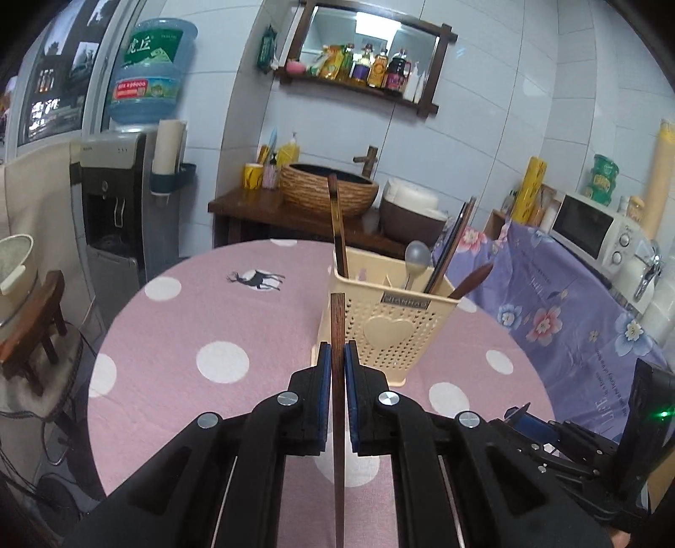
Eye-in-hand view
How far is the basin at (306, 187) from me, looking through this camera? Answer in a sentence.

Relative to the camera, the basin at (306, 187) sits at a depth of 0.81 meters.

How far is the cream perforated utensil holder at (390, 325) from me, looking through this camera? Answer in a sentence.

Relative to the camera, the cream perforated utensil holder at (390, 325) sits at a depth of 0.27 meters.

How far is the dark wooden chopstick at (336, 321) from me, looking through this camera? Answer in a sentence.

Relative to the camera, the dark wooden chopstick at (336, 321) sits at a depth of 0.12 meters.

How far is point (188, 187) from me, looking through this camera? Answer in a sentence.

Relative to the camera, point (188, 187) sits at a depth of 0.82 meters.

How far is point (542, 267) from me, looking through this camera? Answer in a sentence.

Relative to the camera, point (542, 267) sits at a depth of 0.81 meters.

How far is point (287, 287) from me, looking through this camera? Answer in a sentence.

Relative to the camera, point (287, 287) sits at a depth of 0.48 meters.

